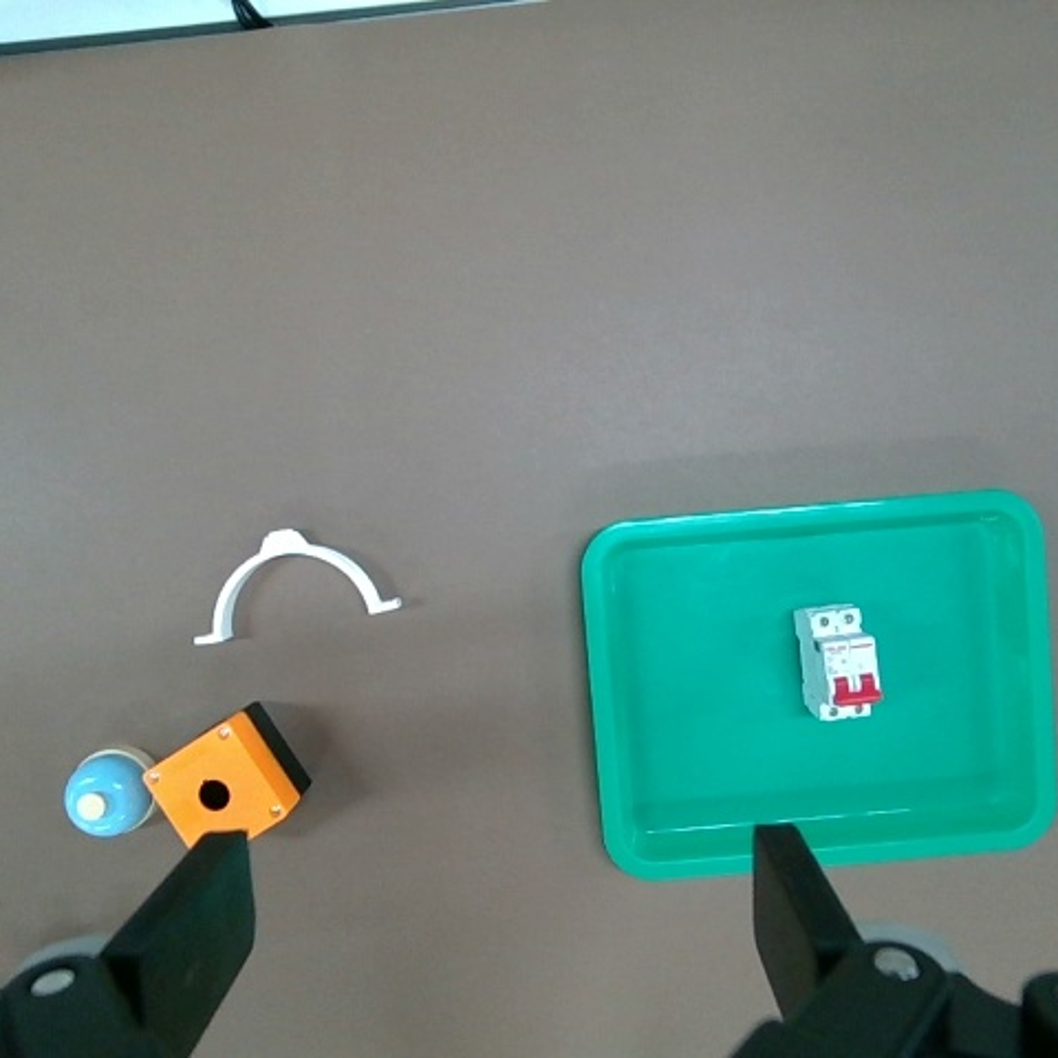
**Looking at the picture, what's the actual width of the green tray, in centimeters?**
33.0

